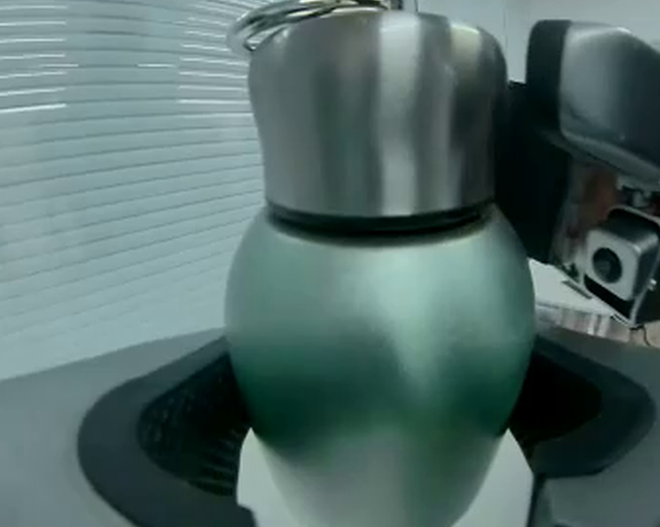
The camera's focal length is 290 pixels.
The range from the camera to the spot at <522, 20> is 144.9 centimetres.
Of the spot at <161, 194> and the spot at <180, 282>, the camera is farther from the spot at <180, 282>.
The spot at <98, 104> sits 30.2 centimetres from the camera.
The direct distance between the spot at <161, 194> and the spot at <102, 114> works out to 13.7 centimetres.
